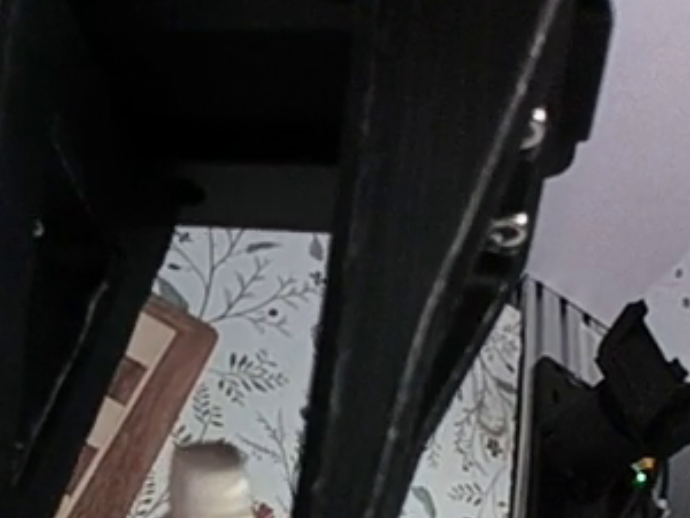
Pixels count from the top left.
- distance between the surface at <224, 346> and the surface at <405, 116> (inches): 16
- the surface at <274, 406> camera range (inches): 18
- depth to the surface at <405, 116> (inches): 3
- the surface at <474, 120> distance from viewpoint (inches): 3
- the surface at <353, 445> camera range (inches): 3
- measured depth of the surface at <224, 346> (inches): 18
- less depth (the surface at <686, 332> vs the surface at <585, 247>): surface at <686, 332>
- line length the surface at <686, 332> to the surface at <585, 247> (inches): 11
